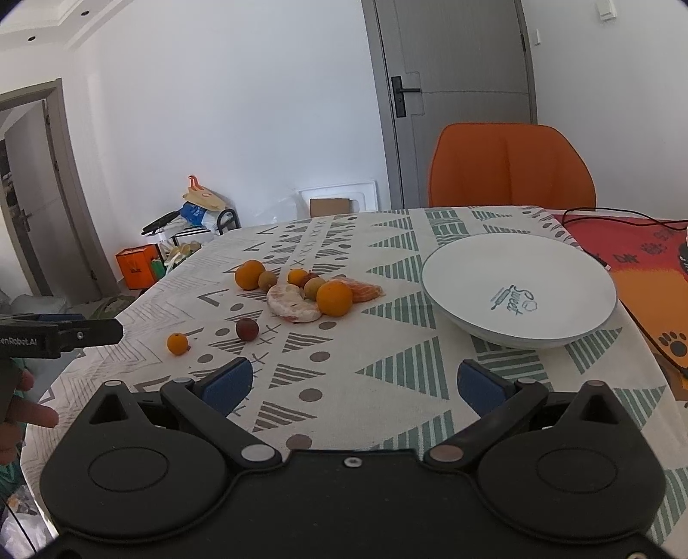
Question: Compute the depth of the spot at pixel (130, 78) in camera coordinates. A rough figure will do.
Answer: 153 centimeters.

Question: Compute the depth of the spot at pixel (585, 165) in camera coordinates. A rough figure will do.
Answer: 65 centimeters.

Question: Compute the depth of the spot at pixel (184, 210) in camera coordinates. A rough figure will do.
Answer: 180 centimeters.

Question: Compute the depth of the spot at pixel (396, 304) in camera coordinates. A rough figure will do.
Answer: 34 centimeters.

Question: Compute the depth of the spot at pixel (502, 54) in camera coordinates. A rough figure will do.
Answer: 126 centimeters.

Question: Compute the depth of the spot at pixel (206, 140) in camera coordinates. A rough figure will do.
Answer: 175 centimeters.

